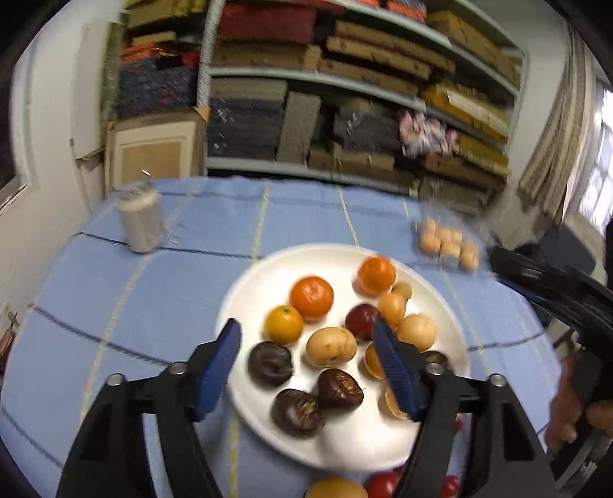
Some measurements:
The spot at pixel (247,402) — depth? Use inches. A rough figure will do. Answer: The spot at pixel (247,402) sits about 6 in away.
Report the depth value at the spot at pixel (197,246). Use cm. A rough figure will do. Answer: Close to 31 cm.
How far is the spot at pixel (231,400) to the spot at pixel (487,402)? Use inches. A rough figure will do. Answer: I'd say 8 in.
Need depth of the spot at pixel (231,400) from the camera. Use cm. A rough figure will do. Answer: I'd estimate 17 cm.
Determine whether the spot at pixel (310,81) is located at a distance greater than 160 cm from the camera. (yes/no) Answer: no
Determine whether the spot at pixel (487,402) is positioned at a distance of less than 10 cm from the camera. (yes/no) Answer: yes
